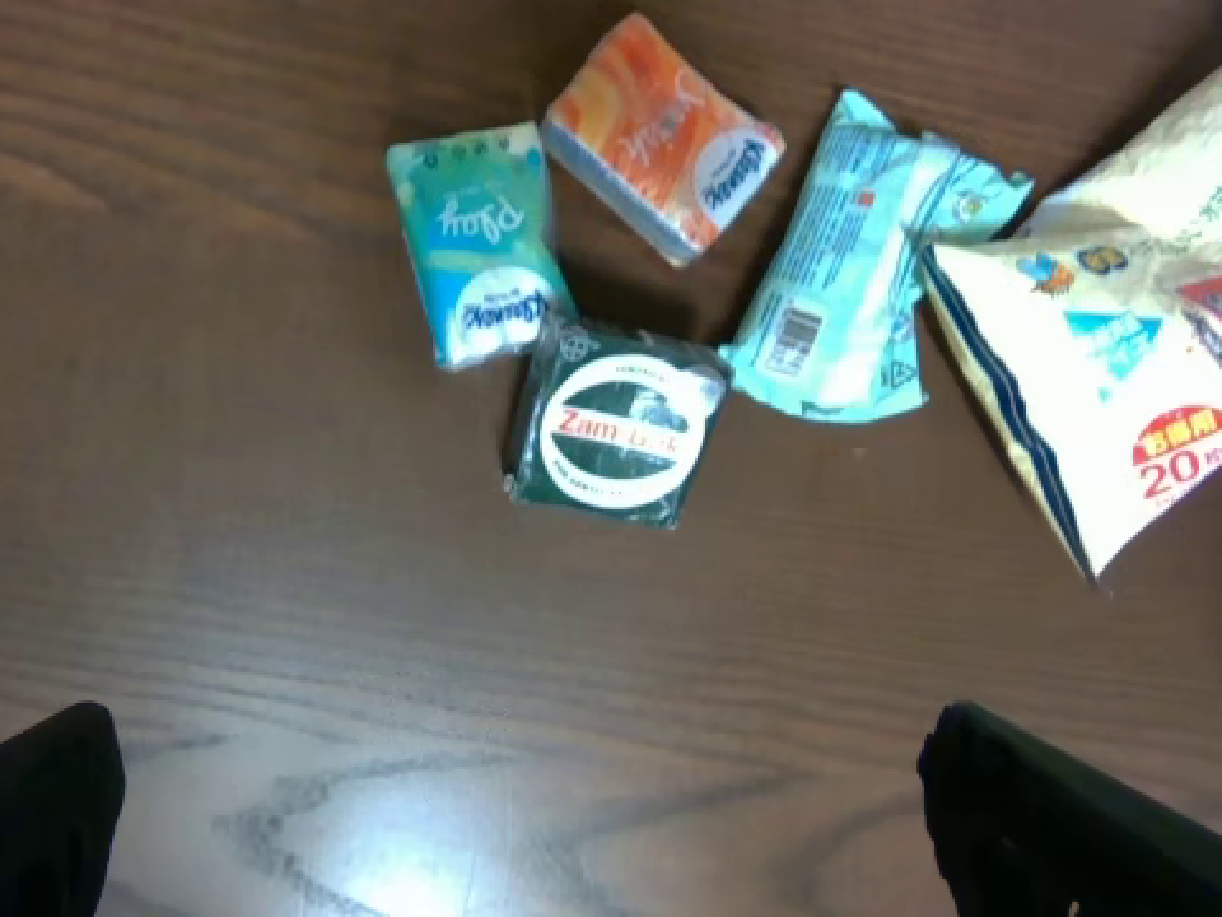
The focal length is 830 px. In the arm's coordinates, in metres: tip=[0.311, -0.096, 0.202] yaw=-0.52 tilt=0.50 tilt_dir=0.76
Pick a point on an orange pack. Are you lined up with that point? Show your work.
Orange pack: pixel (673, 154)
Spot straight below the gripper: (427, 562)
Gap right in the image ≈ 0.080 m
Gap up in the image ≈ 0.142 m
Image right, in the arm's axes = (cos(yaw), sin(yaw)) = (cos(-0.52), sin(-0.52)) = (0.868, -0.497)
Image up, in the arm's axes = (-sin(yaw), cos(yaw)) = (0.497, 0.868)
Move = gap right * image right + gap up * image up = 0.080 * (0.868, -0.497) + 0.142 * (0.497, 0.868) = (0.140, 0.083) m
New position = tip + move = (0.311, -0.096) + (0.140, 0.083) = (0.451, -0.013) m
Length of the move = sqrt(0.140^2 + 0.083^2) = 0.163 m
Lined up (within 0.02 m)? 0.163 >= 0.02, so no
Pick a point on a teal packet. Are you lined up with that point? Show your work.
Teal packet: pixel (899, 192)
Spot straight below the gripper: (427, 562)
Gap right in the image ≈ 0.164 m
Gap up in the image ≈ 0.133 m
Image right, in the arm's axes = (cos(yaw), sin(yaw)) = (cos(-0.52), sin(-0.52)) = (0.868, -0.497)
Image up, in the arm's axes = (-sin(yaw), cos(yaw)) = (0.497, 0.868)
Move = gap right * image right + gap up * image up = 0.164 * (0.868, -0.497) + 0.133 * (0.497, 0.868) = (0.208, 0.034) m
New position = tip + move = (0.311, -0.096) + (0.208, 0.034) = (0.519, -0.062) m
Length of the move = sqrt(0.208^2 + 0.034^2) = 0.211 m
Lined up (within 0.02 m)? 0.211 >= 0.02, so no
